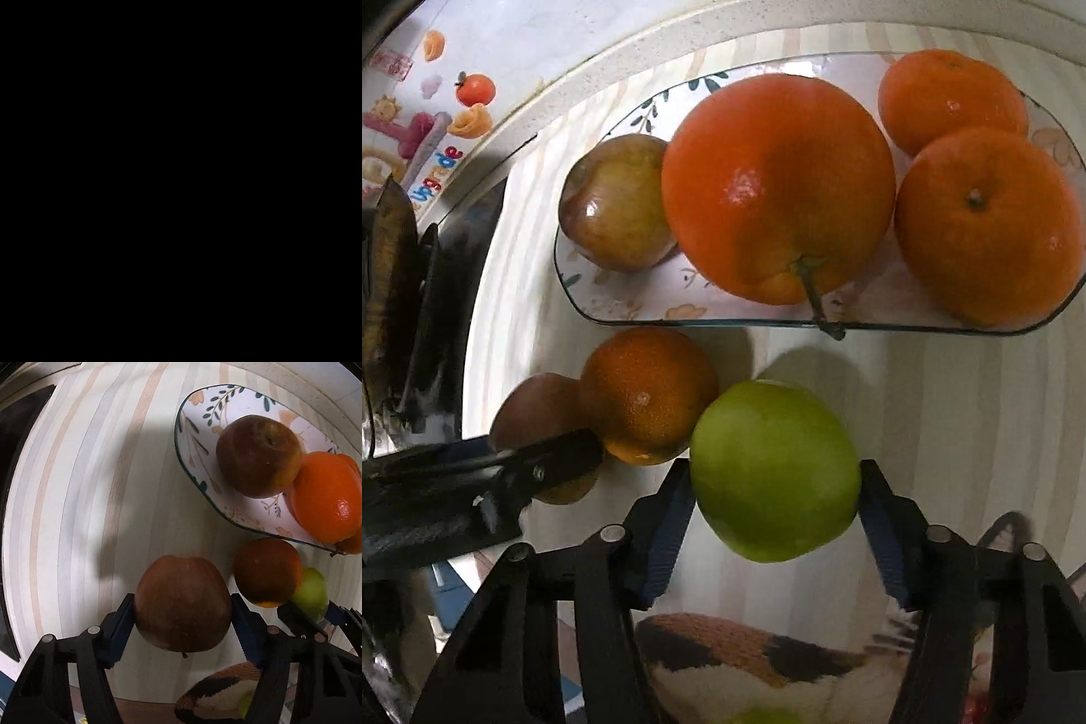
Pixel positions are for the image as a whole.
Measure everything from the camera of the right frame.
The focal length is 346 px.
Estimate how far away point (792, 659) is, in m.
0.130
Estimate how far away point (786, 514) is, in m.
0.089
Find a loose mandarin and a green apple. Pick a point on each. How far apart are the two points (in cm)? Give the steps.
Loose mandarin: at (649, 392), depth ≈ 10.7 cm
Green apple: at (774, 468), depth ≈ 9.0 cm
Offset in the image plane ≈ 4.5 cm
Depth offset = 10.7 − 9.0 = 1.7 cm
Straight-line distance = √(offset in the image plane² + depth offset²) = √(4.5² + 1.7²) = 4.8 cm
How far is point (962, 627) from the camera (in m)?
0.043
